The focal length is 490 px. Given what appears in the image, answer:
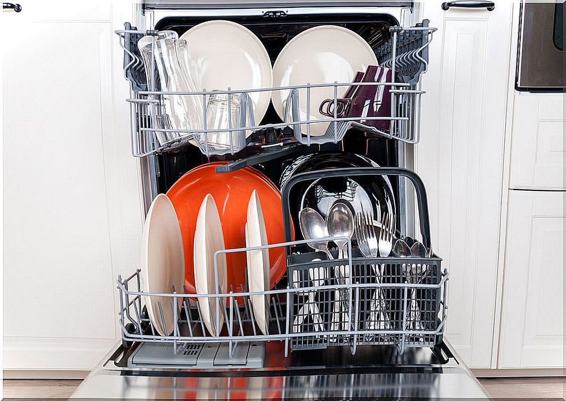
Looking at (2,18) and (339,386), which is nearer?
(339,386)

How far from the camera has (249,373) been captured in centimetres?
70

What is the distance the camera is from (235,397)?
644mm

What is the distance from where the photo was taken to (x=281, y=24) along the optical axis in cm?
98

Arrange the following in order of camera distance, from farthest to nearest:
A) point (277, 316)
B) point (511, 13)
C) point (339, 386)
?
point (511, 13)
point (277, 316)
point (339, 386)

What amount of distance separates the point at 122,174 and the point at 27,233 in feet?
0.94

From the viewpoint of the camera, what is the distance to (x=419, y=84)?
92 cm

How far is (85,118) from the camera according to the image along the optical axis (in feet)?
3.76

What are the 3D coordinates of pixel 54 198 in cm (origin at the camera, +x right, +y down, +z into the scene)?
(-55, -1, 118)

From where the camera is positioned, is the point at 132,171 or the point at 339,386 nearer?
the point at 339,386

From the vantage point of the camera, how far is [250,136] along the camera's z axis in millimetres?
937

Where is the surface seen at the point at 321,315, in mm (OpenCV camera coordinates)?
(56, 169, 716)

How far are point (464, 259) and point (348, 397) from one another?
655 mm

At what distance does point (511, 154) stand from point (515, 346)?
19.1 inches

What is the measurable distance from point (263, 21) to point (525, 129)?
2.17 feet

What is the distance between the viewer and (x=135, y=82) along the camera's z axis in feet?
2.65

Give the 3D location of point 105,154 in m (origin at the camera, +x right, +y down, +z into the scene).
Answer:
(-0.42, -0.11, 1.16)

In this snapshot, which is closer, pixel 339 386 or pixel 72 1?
pixel 339 386

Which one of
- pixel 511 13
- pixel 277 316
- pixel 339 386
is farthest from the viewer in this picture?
pixel 511 13

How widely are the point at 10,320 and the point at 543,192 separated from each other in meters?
1.36

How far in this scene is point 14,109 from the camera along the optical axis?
1157 mm

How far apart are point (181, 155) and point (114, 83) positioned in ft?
0.90

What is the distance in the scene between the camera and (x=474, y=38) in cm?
110
